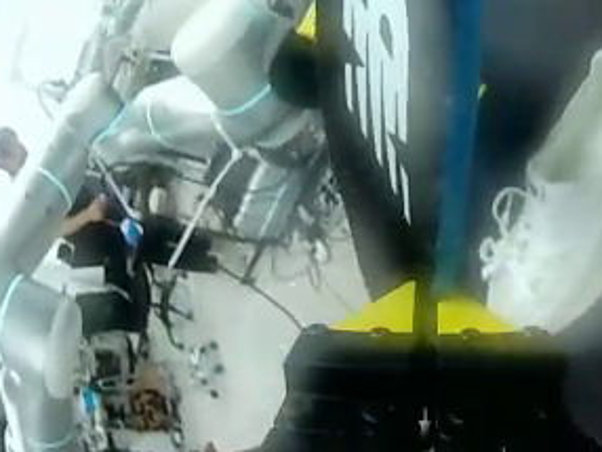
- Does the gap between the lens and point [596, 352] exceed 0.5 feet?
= Yes.
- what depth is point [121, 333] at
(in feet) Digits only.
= 12.0
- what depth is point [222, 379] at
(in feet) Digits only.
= 9.8
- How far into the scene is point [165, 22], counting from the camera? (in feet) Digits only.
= 14.4
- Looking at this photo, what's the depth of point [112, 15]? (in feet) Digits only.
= 4.8
